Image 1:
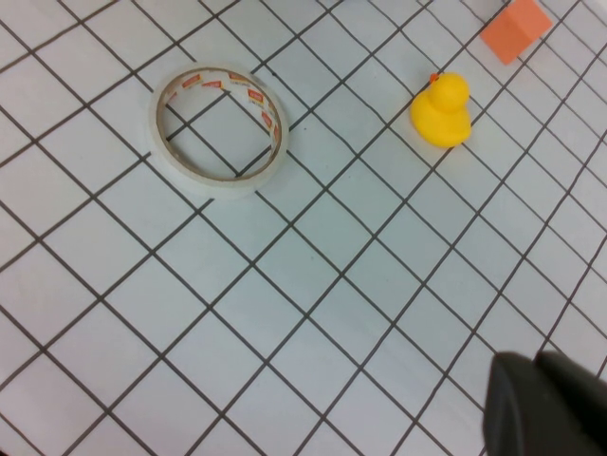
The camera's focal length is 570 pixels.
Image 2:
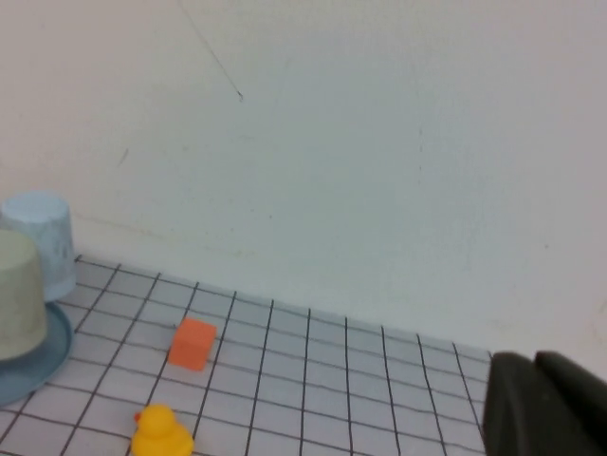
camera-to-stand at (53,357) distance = 53.4 cm
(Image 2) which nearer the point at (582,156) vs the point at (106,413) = the point at (106,413)
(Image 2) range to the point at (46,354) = 53.5 cm
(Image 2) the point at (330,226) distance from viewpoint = 67.3 cm
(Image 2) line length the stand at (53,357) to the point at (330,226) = 32.3 cm
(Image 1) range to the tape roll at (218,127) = 38.7 cm
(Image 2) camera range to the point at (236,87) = 60.4 cm
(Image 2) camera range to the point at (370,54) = 58.6 cm
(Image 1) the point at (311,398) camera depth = 35.2 cm
